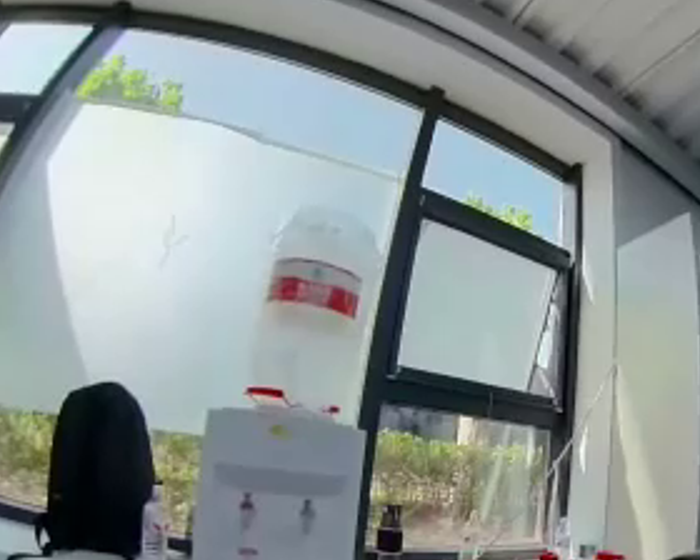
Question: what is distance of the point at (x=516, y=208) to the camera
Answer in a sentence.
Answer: From the viewpoint of this photo, the point at (x=516, y=208) is 1.90 m away.

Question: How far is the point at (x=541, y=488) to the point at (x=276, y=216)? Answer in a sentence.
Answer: The straight-line distance between the point at (x=541, y=488) and the point at (x=276, y=216) is 1.63 m.

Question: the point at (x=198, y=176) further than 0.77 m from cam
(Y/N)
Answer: Y

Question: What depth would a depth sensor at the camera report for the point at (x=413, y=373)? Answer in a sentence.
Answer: The camera sees the point at (x=413, y=373) at a depth of 1.40 m.

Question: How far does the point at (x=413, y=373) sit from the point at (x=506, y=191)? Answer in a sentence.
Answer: The real-world distance between the point at (x=506, y=191) and the point at (x=413, y=373) is approximately 1.15 m.

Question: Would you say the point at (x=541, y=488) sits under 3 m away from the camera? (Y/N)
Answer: Y

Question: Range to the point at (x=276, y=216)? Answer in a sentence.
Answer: The image puts the point at (x=276, y=216) at a depth of 1.63 m.

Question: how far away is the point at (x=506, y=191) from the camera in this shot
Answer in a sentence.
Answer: The depth at the point at (x=506, y=191) is 1.94 m.

